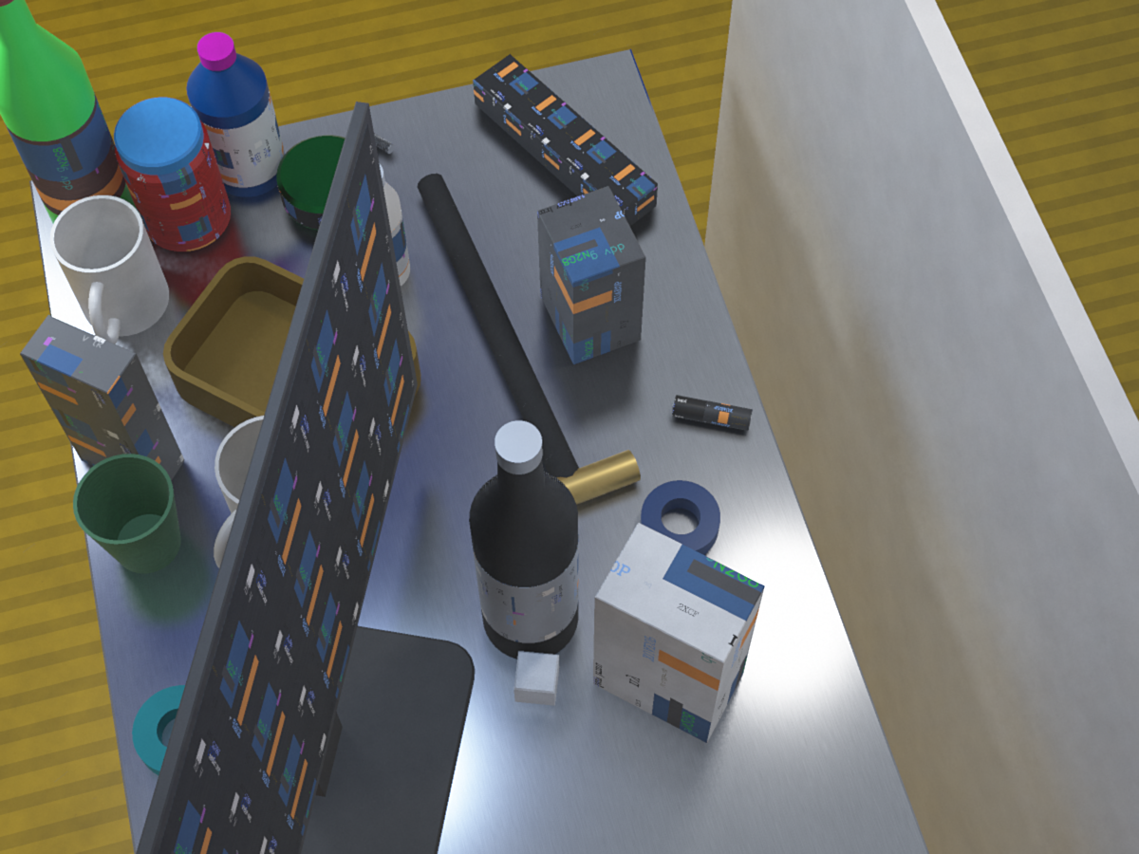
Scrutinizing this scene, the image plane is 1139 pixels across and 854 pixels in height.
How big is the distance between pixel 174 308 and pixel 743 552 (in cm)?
53.6

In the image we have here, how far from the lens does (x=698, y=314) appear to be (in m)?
1.492

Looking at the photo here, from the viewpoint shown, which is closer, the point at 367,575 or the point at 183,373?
the point at 367,575

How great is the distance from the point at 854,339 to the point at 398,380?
44.3 centimetres

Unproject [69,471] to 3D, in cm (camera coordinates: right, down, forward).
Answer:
(-68.0, 6.0, 234.5)

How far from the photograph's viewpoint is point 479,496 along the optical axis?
118.8 centimetres

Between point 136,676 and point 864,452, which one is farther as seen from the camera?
point 864,452

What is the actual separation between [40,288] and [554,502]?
60.48 inches

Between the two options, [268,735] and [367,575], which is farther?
[367,575]

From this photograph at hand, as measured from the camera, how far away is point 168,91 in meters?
2.646

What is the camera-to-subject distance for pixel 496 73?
157.0 cm

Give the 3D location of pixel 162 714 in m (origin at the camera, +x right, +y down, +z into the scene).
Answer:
(-0.308, 0.218, 1.307)

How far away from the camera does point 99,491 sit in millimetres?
1349

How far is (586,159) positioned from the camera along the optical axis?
1524 mm

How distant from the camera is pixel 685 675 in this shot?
3.979 ft

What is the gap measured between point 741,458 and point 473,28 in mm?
1459

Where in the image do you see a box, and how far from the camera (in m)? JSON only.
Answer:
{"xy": [100, 396], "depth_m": 1.269}

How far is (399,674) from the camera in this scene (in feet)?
4.366
